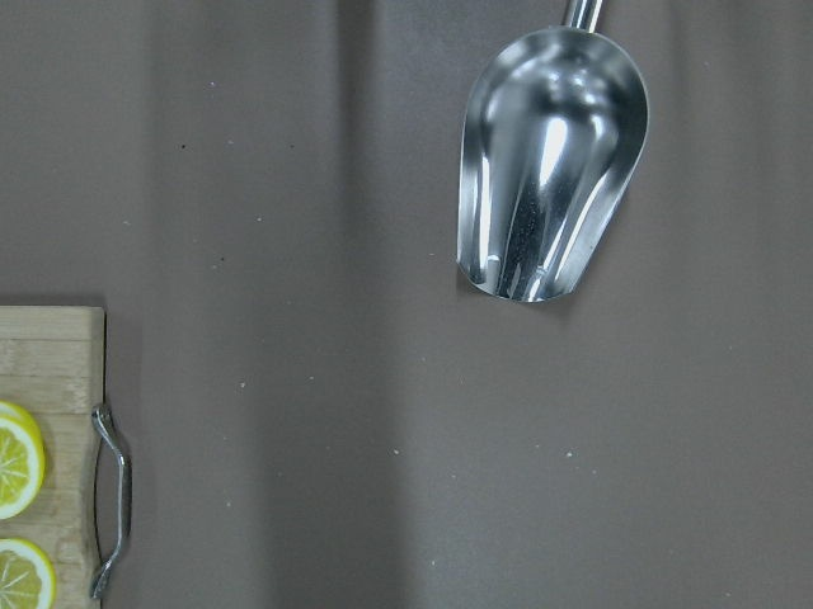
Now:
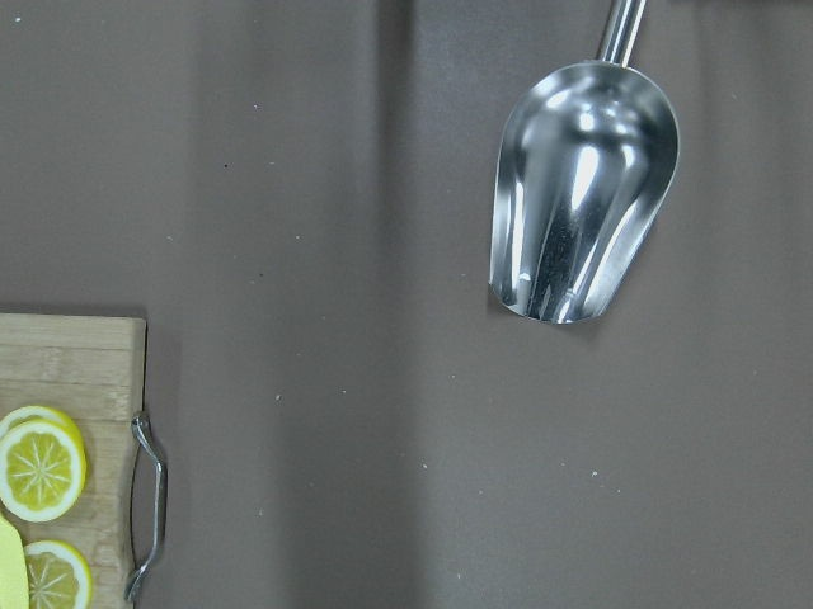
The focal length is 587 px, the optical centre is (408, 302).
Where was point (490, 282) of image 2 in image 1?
[459, 261]
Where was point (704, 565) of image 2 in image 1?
[681, 544]
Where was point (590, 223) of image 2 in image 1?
[559, 198]
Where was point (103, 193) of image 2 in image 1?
[56, 178]
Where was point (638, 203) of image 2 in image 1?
[608, 175]
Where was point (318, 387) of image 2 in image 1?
[284, 374]
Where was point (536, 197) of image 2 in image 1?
[503, 172]
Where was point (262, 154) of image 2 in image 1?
[220, 133]
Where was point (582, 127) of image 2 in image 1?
[550, 98]
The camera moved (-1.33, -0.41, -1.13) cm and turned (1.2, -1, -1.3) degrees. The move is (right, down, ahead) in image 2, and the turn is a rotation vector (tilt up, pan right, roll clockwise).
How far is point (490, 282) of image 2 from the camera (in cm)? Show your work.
In image 1: (459, 261)
Lens distortion: small
With the camera's turn undone = (459, 261) rotated by (-1.2, 1, 1.3) degrees = (470, 275)
Shift in x = 470 - 490 = -20 px
Pixels from centre = 470 - 408 = 62 px
Depth = (focal length * move right - pixels from centre * move ahead) / shift = (587 * (-1.33) - 62 * (-1.13)) / (-20) = (-780.71 - (-70.06)) / (-20) = -710.65 / (-20) = 35.5 cm
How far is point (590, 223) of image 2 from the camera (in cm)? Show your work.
In image 1: (559, 198)
Lens distortion: small
With the camera's turn undone = (559, 198) rotated by (-1.2, 1, 1.3) degrees = (572, 214)
Shift in x = 572 - 590 = -18 px
Pixels from centre = 572 - 408 = 164 px
Depth = (focal length * move right - pixels from centre * move ahead) / shift = (587 * (-1.33) - 164 * (-1.13)) / (-18) = (-780.71 - (-185.32)) / (-18) = -595.39 / (-18) = 33.1 cm
